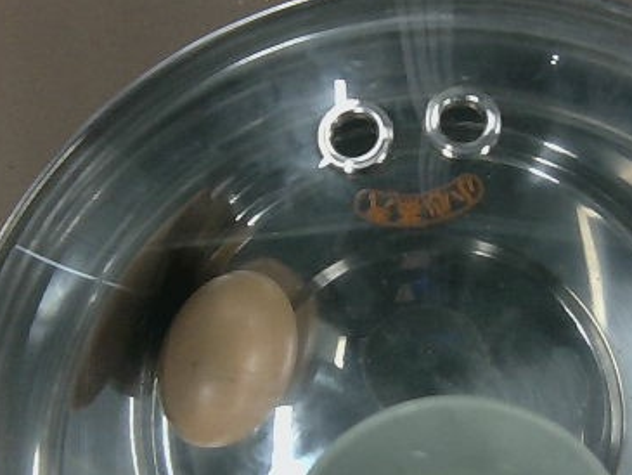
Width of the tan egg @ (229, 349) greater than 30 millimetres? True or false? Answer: True
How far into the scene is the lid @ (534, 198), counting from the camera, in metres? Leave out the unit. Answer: 0.263
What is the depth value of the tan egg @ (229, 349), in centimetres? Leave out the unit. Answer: 24.1
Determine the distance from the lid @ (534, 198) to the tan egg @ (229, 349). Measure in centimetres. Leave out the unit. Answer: 10.9
